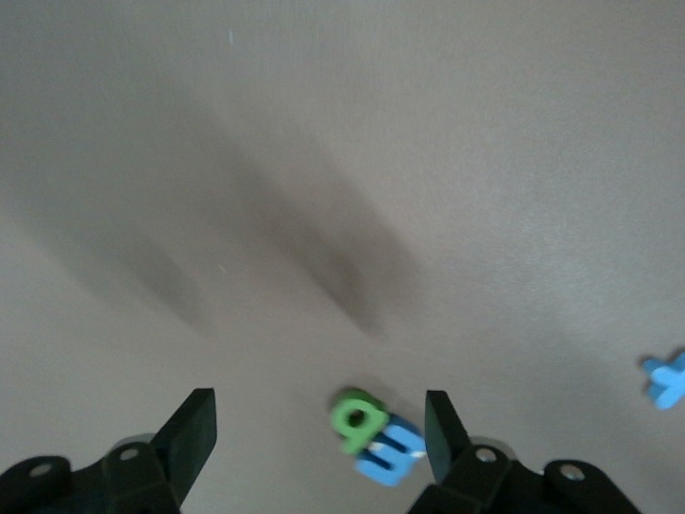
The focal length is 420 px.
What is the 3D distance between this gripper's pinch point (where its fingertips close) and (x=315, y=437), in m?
0.064

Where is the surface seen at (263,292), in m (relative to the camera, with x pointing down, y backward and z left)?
(0.015, -0.193, 0.038)

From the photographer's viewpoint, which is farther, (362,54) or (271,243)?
(271,243)

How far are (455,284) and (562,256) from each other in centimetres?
4.8

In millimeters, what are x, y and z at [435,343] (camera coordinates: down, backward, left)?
(39, -198, -43)

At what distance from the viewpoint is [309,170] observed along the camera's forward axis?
17.4cm

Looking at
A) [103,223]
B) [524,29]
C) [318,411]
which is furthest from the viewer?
[318,411]

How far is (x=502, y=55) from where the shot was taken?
0.514 feet

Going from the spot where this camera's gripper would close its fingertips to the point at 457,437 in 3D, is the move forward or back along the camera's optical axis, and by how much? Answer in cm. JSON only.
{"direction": "back", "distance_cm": 4.5}

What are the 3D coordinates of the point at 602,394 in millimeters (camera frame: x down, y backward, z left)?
(66, -203, -127)

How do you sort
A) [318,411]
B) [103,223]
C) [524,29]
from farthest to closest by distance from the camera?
[318,411] → [103,223] → [524,29]

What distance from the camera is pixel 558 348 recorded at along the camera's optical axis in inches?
7.73

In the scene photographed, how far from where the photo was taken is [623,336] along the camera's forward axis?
193 millimetres

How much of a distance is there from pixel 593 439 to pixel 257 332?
0.592 feet

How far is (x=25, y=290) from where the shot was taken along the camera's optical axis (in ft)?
0.650

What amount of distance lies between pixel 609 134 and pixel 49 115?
22.9cm

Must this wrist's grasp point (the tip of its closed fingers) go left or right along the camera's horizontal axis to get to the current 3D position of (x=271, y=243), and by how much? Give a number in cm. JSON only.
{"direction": "left", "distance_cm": 2.3}

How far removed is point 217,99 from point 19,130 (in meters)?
0.087

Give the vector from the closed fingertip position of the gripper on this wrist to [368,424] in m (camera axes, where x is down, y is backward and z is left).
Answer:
(0.020, -0.044, -0.022)

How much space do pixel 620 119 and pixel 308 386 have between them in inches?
7.10

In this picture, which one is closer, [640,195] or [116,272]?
[640,195]

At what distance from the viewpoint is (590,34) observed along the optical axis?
0.503 ft

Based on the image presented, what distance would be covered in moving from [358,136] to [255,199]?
5.1 cm

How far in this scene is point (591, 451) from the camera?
8.44 inches

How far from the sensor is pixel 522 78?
0.522ft

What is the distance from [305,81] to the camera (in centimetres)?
16.3

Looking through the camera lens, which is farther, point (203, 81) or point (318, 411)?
point (318, 411)
